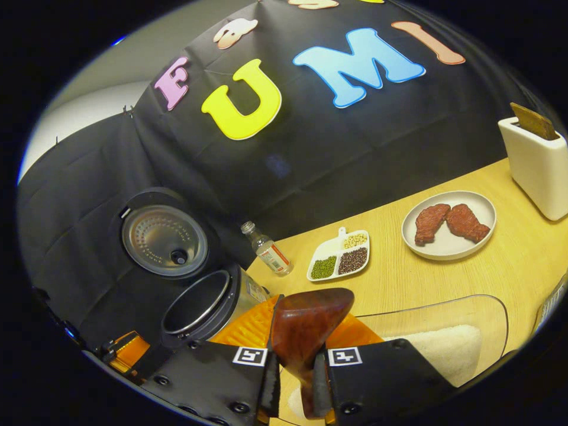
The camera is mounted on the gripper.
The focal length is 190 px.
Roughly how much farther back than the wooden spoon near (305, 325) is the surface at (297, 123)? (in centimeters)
48.4
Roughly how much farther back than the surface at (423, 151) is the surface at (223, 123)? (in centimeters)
17.8
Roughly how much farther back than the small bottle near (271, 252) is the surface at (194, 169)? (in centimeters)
24.5
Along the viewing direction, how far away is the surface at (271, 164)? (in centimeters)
64.8
